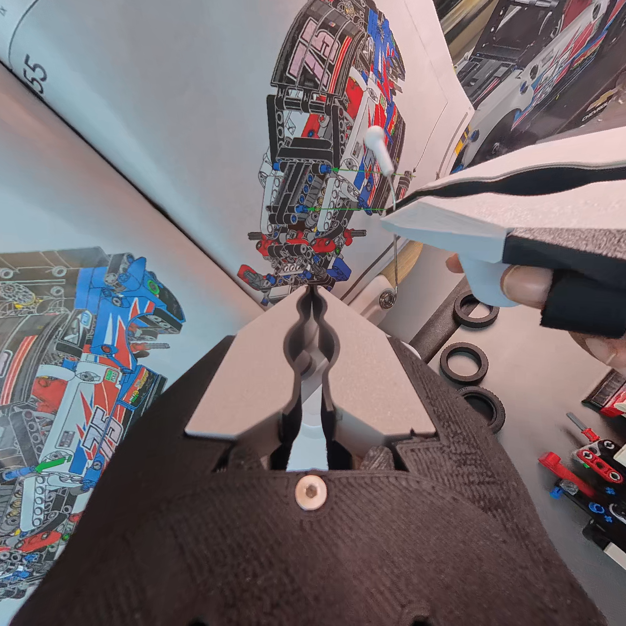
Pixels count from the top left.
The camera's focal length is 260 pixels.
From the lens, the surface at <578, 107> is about 32.9 cm away.
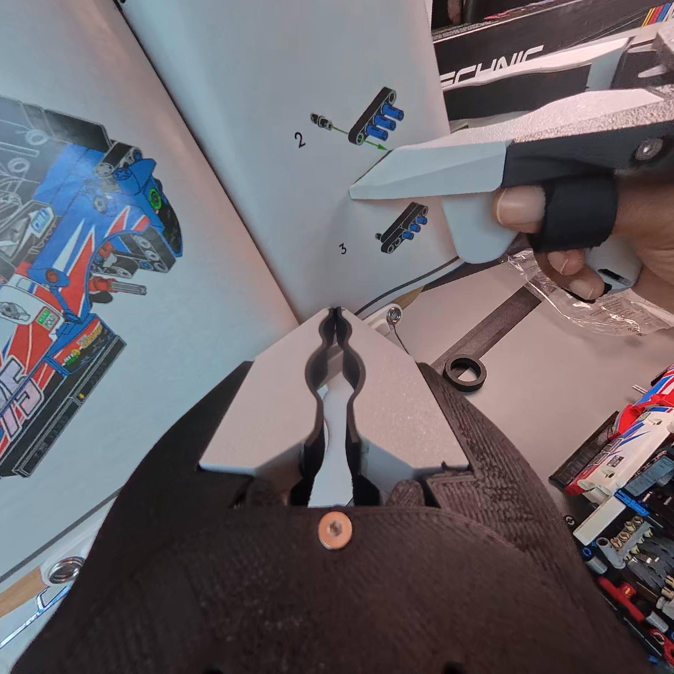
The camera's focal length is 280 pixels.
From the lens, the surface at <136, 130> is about 9.5 cm away.
